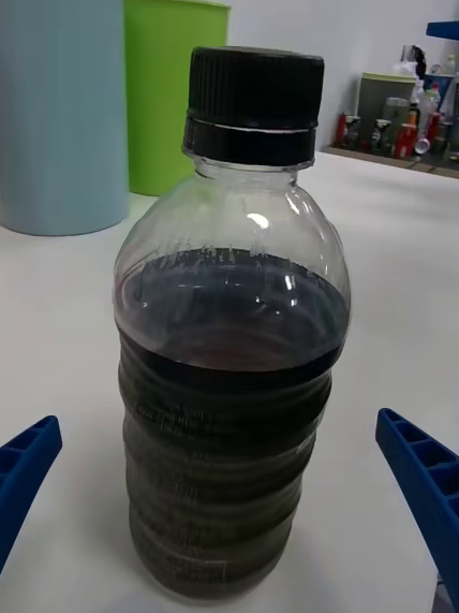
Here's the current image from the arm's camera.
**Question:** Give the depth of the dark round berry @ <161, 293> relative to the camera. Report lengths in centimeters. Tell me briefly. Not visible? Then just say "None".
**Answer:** None

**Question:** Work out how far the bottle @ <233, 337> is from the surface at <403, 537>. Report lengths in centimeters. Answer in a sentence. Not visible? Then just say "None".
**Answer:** Between the bottle @ <233, 337> and the surface at <403, 537>, the distance is 15.4 cm.

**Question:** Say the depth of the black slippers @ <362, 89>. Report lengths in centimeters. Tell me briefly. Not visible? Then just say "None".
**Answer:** None

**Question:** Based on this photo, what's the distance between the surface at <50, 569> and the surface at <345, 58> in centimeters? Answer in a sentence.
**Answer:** In the real scene, the surface at <50, 569> and the surface at <345, 58> are separated by 155.1 cm, point to point.

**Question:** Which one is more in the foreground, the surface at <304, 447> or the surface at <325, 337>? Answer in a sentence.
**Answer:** Between the surface at <304, 447> and the surface at <325, 337>, the one closer to the camera is the surface at <325, 337>.

